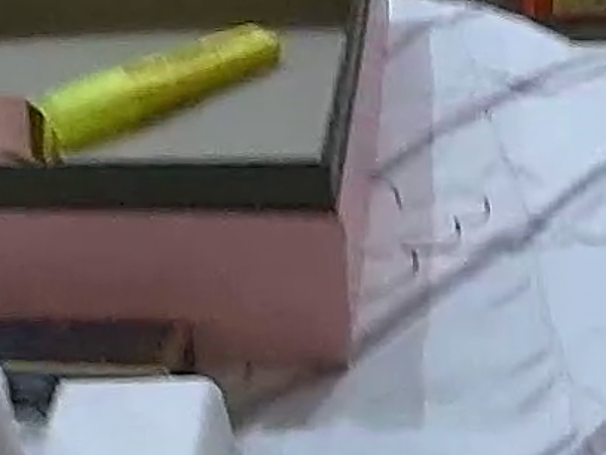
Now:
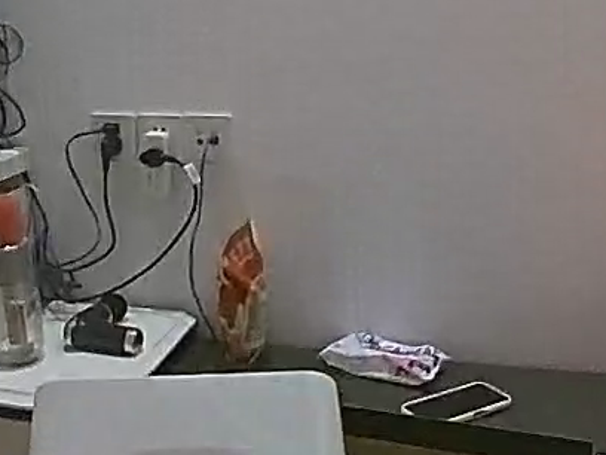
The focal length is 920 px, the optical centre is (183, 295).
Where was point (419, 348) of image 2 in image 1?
out of view
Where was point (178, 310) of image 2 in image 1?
out of view
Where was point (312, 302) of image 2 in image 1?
out of view
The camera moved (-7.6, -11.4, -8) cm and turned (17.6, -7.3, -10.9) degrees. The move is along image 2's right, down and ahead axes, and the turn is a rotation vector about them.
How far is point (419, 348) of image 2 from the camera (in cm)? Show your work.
In image 1: out of view, so can't triangulate
Estimated depth ≈ 146.2 cm
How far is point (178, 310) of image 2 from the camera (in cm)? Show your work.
In image 1: out of view, so can't triangulate
Estimated depth ≈ 158.9 cm
